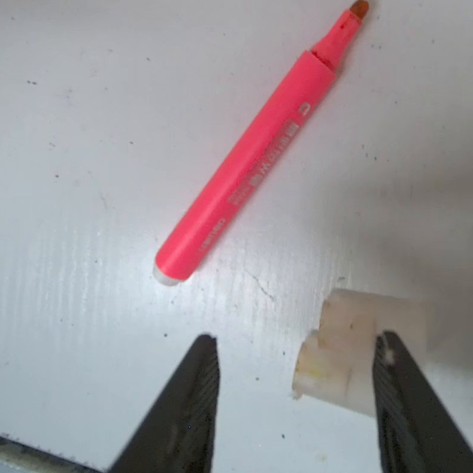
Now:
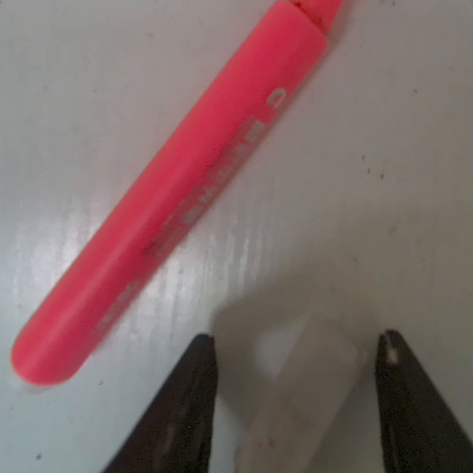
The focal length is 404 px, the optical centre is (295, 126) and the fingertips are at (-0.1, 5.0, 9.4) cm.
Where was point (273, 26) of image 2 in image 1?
[300, 68]
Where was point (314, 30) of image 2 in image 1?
[325, 68]
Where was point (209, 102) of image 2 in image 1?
[265, 112]
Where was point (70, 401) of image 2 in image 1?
[185, 299]
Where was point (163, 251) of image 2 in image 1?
[242, 201]
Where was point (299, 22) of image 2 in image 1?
[316, 64]
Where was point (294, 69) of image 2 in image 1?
[314, 92]
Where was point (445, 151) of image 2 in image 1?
[417, 141]
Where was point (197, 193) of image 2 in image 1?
[258, 167]
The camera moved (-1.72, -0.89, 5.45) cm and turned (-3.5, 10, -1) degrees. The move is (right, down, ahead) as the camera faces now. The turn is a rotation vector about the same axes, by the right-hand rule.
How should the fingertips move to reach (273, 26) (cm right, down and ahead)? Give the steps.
Match in image 1: (300, 68)
Lens distortion: small
Without the rotation = (300, 68) rotated by (3.5, -10, 1) degrees = (230, 41)
Disparity in x = 230 - 273 = -43 px
Pixels from centre = 230 - 295 = -65 px
Depth = (focal length * move right - pixels from centre * move ahead) / disparity = (404 * (-1.72) - (-65) * 5.45) / (-43) = (-694.88 - (-354.25)) / (-43) = -340.63 / (-43) = 7.9 cm
Right of the camera ≈ -0.4 cm
Down from the camera ≈ -1.8 cm
Offset = (right, down, depth) - fingertips = (-0.4, -1.8, 7.9) - (-0.1, 5.0, 9.4) = (-0.3, -6.8, -1.5) cm
If I closed now, would that point be between the fingertips? no
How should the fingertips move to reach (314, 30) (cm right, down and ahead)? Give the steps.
Match in image 1: (325, 68)
Lens distortion: small
Without the rotation = (325, 68) rotated by (3.5, -10, 1) degrees = (255, 42)
Disparity in x = 255 - 314 = -59 px
Pixels from centre = 255 - 295 = -40 px
Depth = (focal length * move right - pixels from centre * move ahead) / disparity = (404 * (-1.72) - (-40) * 5.45) / (-59) = (-694.88 - (-218)) / (-59) = -476.88 / (-59) = 8.1 cm
Right of the camera = (x - centre x) * depth / focal length = (314 - 295) * 8.1 / 404 = 0.4 cm
Down from the camera = (y - centre y) * depth / focal length = (30 - 126) * 8.1 / 404 = -1.9 cm
Offset = (right, down, depth) - fingertips = (0.4, -1.9, 8.1) - (-0.1, 5.0, 9.4) = (0.5, -6.9, -1.3) cm
If I closed now, would that point be between the fingertips? no
